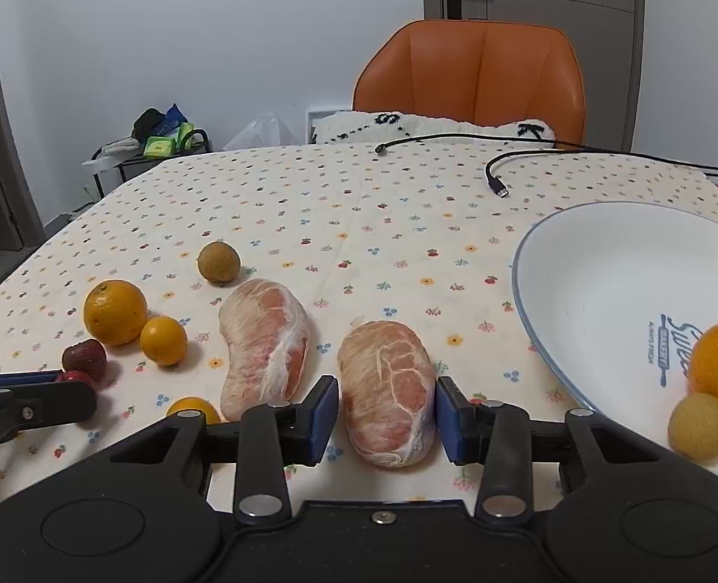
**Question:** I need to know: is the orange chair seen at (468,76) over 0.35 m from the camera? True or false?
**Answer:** True.

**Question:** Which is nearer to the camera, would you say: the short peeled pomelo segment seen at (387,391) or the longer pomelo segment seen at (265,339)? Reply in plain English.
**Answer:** Looking at the short peeled pomelo segment seen at (387,391) and the longer pomelo segment seen at (265,339), what sits nearer the lens is the short peeled pomelo segment.

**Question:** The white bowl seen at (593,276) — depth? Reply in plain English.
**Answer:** The distance between the lens and the white bowl seen at (593,276) is 20.7 cm.

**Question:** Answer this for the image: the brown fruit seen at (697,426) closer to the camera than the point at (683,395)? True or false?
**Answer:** True.

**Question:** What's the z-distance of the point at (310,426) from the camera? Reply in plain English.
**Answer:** Looking through the camera, the point at (310,426) is about 9.8 cm away.

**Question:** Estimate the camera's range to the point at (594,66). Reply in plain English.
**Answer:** Relative to the camera, the point at (594,66) sits at a depth of 126.9 cm.

